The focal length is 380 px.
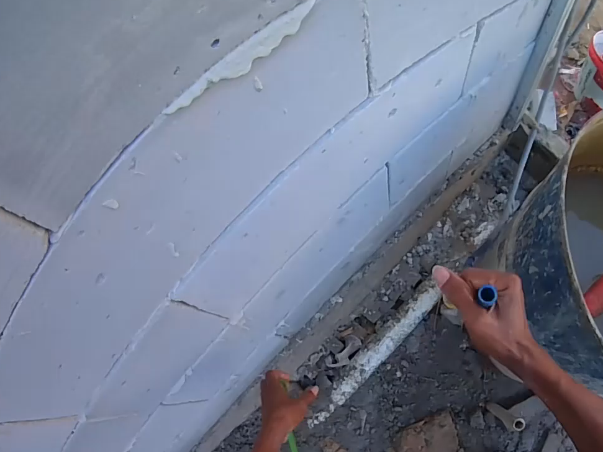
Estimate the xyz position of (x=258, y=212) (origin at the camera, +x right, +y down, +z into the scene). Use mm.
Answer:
(-55, -17, 491)

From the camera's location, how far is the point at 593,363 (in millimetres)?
442

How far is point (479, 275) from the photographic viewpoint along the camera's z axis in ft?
1.09

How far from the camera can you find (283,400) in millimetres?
546

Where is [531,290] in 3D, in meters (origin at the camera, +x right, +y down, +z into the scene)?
(0.406, 0.109, 0.586)

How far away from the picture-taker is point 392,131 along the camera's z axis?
1.969 feet

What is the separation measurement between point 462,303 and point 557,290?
0.960 feet

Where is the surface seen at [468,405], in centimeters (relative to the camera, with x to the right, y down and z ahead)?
(54.4, 60.0, 108.8)

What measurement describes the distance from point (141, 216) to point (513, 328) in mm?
370

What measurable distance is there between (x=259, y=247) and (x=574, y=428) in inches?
17.93

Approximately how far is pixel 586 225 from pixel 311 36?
82.1cm

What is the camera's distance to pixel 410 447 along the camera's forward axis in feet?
3.48

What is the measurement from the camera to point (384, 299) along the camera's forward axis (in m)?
1.24

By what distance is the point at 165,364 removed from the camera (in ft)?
1.83

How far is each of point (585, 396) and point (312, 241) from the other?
504 mm

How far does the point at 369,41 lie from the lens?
15.75 inches

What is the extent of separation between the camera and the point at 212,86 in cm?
30.1
